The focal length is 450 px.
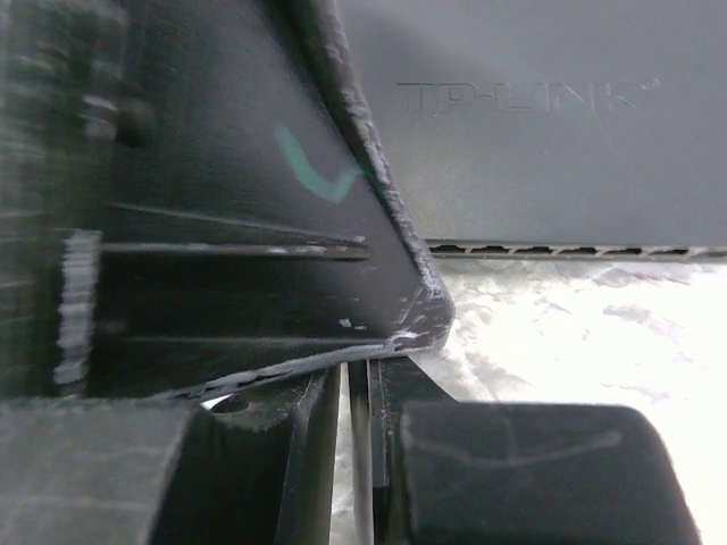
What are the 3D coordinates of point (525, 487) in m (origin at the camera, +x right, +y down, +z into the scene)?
(0.010, 0.015, 0.030)

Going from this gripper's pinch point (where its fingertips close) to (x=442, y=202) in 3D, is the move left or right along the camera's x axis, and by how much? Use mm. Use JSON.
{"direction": "right", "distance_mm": 28}

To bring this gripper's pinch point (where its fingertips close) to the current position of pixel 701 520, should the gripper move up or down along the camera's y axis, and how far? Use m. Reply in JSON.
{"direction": "down", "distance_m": 0.062}

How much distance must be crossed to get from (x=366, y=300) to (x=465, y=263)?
0.08 meters

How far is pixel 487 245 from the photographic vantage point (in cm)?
14.5

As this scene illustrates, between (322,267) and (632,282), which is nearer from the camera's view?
(322,267)

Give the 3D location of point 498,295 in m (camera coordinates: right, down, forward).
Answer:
(0.045, 0.009, 0.159)

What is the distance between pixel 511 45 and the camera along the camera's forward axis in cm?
15.0

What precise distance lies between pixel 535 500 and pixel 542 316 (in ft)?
0.45

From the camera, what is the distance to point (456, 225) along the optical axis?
143 millimetres

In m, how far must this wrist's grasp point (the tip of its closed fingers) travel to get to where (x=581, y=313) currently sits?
0.08

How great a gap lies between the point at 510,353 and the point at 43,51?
147 mm

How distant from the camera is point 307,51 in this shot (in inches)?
2.43

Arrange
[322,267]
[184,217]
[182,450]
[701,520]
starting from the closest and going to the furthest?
[182,450]
[184,217]
[322,267]
[701,520]

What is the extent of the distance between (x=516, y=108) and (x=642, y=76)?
1.67 inches

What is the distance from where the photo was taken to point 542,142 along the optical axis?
142mm

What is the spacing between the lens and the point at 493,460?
31 mm

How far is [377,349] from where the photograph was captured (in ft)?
0.32

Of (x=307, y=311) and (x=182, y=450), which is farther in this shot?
(x=307, y=311)

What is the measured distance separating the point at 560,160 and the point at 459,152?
0.105ft

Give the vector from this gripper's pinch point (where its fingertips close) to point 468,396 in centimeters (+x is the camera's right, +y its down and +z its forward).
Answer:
(3.8, 2.5, 0.4)

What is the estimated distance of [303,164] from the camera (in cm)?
7.0

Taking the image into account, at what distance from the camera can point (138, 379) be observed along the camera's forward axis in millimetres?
65

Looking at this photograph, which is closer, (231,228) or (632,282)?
(231,228)

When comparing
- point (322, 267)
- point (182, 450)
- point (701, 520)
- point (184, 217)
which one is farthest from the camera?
point (701, 520)

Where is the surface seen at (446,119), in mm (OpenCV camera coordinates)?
(24, -49, 145)

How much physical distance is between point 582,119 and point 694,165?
0.04 meters
